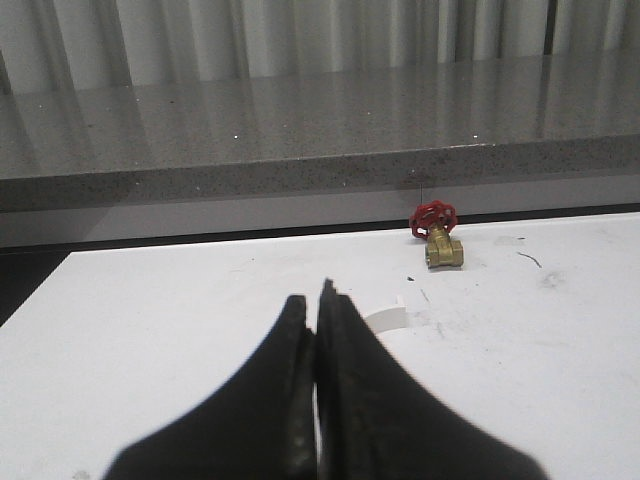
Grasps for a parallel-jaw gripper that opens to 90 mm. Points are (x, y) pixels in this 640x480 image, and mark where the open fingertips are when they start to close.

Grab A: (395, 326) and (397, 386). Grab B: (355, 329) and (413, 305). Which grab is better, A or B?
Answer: B

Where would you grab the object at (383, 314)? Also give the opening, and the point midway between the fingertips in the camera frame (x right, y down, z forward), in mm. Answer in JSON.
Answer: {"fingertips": [[386, 295], [391, 343]], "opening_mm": 68, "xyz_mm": [58, 85, 417]}

